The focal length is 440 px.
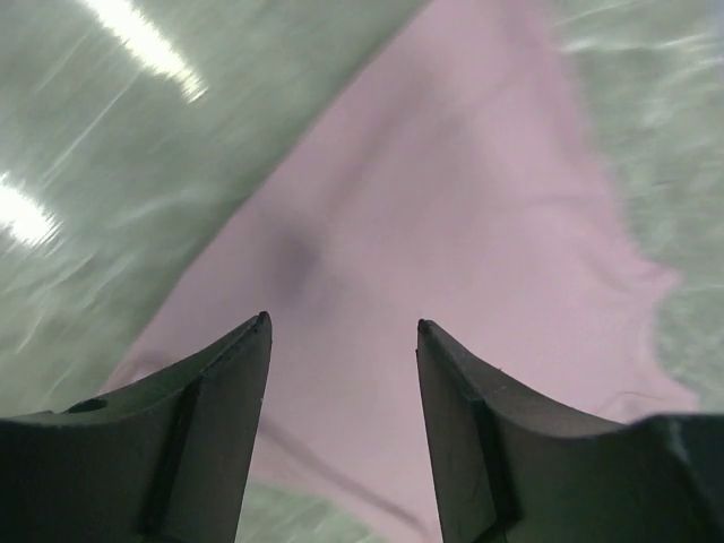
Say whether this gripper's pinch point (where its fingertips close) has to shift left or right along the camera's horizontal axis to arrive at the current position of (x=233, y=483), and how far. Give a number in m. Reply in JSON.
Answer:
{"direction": "left", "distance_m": 0.026}

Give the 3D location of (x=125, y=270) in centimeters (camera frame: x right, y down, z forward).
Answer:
(-12.0, -0.2, 22.5)

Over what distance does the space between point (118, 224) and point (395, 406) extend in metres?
0.225

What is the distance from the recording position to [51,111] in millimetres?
190

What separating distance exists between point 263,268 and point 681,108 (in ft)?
1.152

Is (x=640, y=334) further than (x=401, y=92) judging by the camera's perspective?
Yes

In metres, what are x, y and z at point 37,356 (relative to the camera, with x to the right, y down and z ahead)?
(-0.163, 0.042, 0.222)

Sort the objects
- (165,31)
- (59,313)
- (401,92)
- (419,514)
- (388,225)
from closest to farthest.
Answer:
(165,31) → (59,313) → (401,92) → (388,225) → (419,514)

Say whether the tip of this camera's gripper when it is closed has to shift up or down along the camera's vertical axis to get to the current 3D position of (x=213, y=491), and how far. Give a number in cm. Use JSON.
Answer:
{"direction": "down", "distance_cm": 2.9}

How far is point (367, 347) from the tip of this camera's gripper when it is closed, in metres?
0.159

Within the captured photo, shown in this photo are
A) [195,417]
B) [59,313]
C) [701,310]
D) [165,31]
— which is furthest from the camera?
[701,310]

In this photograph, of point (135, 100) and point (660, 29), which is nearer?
point (135, 100)

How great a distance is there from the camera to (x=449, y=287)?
31.5cm

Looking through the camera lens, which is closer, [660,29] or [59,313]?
[59,313]

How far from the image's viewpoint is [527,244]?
1.089 ft

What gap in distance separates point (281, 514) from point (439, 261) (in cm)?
21.9

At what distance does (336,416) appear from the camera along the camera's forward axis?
31.4 centimetres

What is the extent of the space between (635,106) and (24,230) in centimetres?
39.7

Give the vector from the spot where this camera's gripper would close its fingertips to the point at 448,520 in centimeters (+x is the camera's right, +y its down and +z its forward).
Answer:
(2.6, 3.8, -5.0)

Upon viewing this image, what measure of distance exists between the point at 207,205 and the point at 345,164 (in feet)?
0.260

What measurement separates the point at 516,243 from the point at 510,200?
35mm

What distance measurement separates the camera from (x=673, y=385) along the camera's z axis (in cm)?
50.1

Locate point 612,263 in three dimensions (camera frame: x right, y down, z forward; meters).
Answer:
(0.218, -0.010, 0.380)

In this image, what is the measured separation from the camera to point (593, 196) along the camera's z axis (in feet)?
1.125

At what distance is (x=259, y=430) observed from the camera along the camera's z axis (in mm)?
292

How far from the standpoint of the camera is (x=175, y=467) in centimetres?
7.6

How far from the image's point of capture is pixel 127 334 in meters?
0.236
